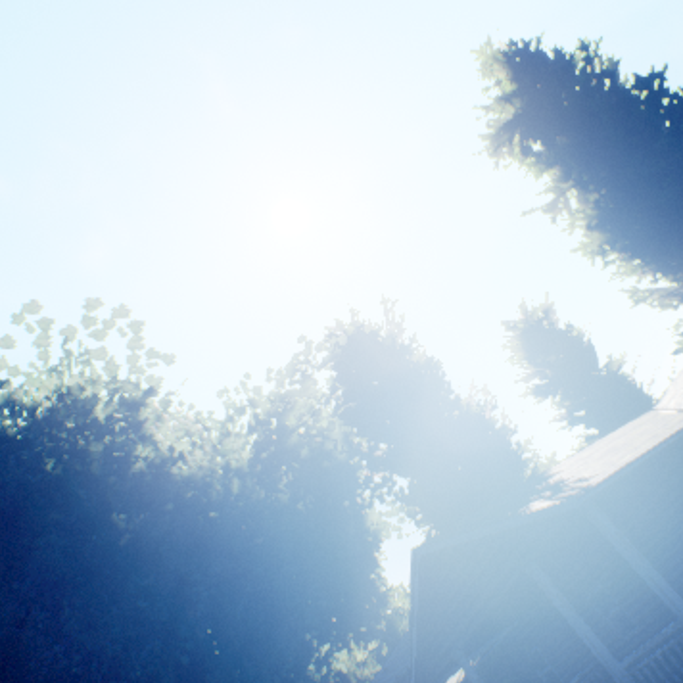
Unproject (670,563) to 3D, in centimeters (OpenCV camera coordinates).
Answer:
(872, 585, 1494)

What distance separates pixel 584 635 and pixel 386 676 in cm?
3220

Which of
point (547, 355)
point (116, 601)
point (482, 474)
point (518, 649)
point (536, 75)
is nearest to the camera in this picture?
point (518, 649)

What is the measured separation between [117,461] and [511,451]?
16.0 meters

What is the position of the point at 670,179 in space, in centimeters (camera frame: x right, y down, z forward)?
(1323, -652, 2303)

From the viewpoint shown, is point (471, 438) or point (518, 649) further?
point (471, 438)

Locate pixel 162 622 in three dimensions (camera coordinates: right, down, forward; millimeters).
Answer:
(-6003, 9755, 22195)

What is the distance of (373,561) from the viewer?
28.3 metres

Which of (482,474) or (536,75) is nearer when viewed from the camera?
(482,474)

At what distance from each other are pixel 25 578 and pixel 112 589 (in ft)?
9.08

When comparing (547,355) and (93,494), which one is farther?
(547,355)

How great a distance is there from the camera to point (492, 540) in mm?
13067

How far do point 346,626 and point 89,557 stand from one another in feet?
44.9

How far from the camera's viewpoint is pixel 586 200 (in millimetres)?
28280

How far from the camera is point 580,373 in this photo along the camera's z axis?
31268mm

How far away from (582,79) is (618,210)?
22.1 feet

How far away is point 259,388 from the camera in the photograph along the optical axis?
2596 cm

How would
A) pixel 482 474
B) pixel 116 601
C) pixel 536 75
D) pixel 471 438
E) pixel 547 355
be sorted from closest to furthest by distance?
1. pixel 116 601
2. pixel 482 474
3. pixel 471 438
4. pixel 536 75
5. pixel 547 355

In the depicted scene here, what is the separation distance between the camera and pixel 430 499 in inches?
1001

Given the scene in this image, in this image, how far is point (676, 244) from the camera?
24.1 meters

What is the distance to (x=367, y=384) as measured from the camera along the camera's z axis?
2936 centimetres

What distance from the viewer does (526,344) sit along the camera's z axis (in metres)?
32.2

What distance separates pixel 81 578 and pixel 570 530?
19410 millimetres
